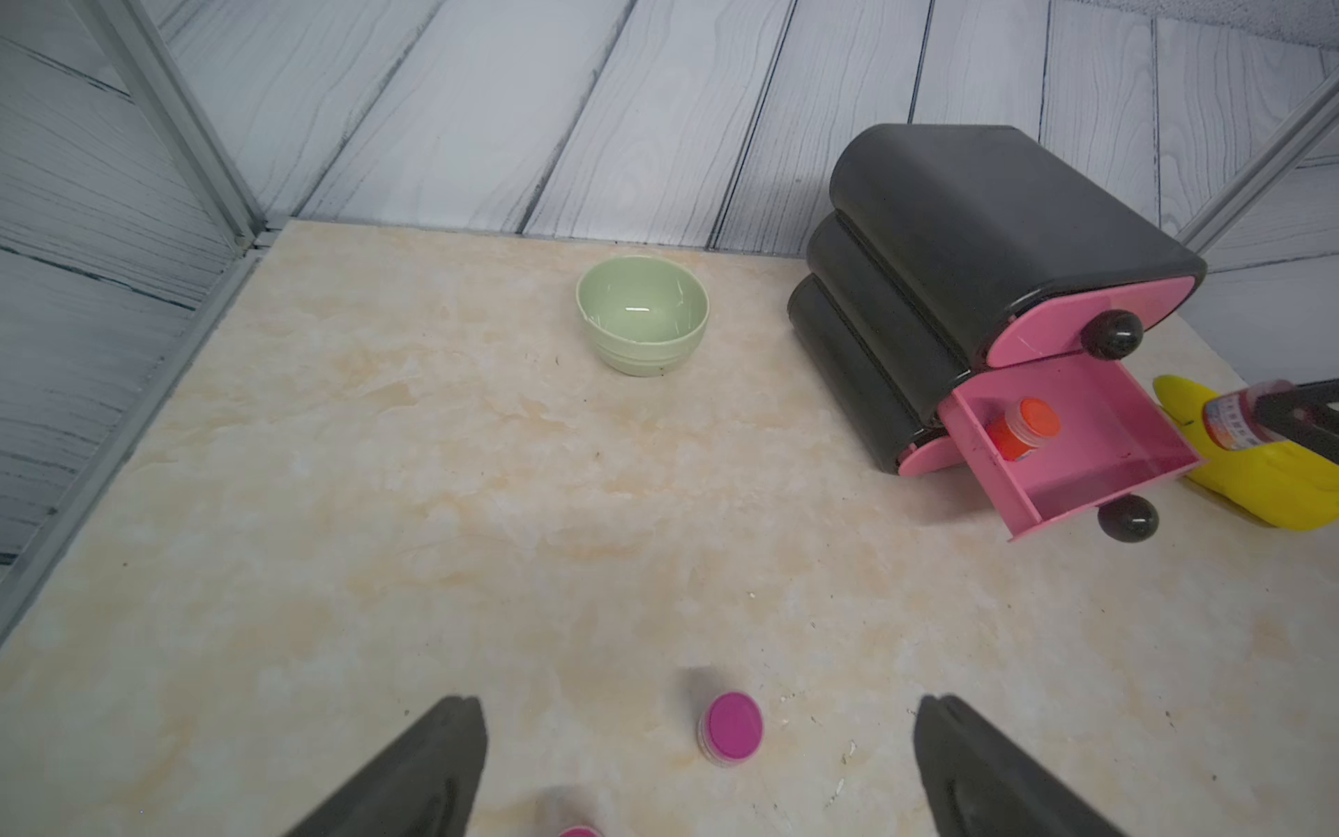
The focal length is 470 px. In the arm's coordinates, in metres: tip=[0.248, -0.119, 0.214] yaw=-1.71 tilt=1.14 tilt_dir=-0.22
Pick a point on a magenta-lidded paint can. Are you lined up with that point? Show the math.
Magenta-lidded paint can: at (732, 719)
Going straight down, the gripper lands at: (619, 781)
Offset right in the image ≈ 0.056 m
Offset up in the image ≈ 0.025 m
Image right, in the arm's axes = (cos(yaw), sin(yaw)) = (cos(-1.71), sin(-1.71)) = (-0.139, -0.990)
Image up, in the arm's axes = (-sin(yaw), cos(yaw)) = (0.990, -0.139)
Move = offset right × image right + offset up × image up = 0.056 × (-0.139, -0.990) + 0.025 × (0.990, -0.139) = (0.017, -0.059) m
Goal = tip + move = (0.248, -0.119) + (0.017, -0.059) = (0.265, -0.178) m
Length of the move = √(0.017² + (-0.059)²) = 0.061 m
Lined up (within 0.02 m)? 0.061 ≥ 0.02, so no
